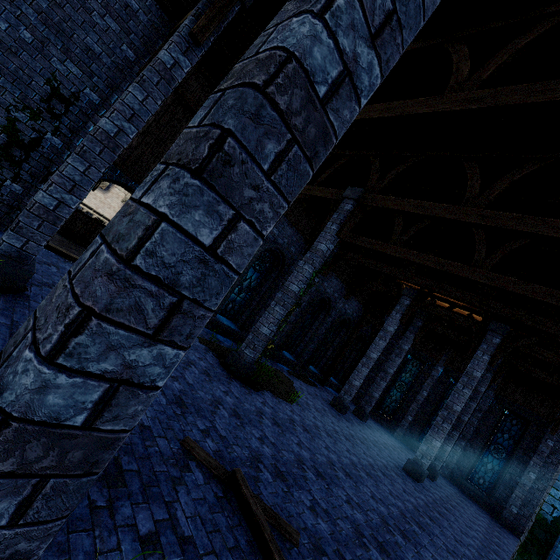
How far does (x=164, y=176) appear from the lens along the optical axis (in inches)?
42.8

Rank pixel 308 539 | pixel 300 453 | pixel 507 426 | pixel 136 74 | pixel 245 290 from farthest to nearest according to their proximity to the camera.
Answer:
pixel 507 426 > pixel 245 290 > pixel 136 74 > pixel 300 453 > pixel 308 539

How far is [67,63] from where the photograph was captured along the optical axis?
6742 mm

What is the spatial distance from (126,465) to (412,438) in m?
20.2

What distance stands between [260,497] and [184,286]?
4151 millimetres

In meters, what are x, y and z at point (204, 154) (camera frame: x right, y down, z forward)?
(-0.28, -0.46, 1.02)

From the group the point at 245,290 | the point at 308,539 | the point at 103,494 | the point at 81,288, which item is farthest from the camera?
the point at 245,290

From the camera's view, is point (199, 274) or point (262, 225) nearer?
point (199, 274)

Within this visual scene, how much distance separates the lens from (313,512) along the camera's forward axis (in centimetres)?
444

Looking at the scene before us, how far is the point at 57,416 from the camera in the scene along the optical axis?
954mm

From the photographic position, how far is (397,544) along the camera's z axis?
5.25m

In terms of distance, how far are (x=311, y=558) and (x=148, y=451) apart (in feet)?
8.00

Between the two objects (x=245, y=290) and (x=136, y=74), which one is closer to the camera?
(x=136, y=74)

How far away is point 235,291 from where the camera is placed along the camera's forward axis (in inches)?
496

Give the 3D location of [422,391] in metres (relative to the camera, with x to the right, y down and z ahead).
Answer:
(9.66, 7.58, 19.02)

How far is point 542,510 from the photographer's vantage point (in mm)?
6605

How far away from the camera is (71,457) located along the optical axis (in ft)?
3.39

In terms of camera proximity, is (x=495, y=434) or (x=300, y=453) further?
(x=495, y=434)

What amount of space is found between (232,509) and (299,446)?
11.5 feet

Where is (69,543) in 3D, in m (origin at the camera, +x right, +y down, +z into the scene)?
(-1.54, 1.93, 2.05)

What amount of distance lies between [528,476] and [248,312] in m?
16.9

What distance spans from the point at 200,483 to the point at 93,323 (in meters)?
3.46

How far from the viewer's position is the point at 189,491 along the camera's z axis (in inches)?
127
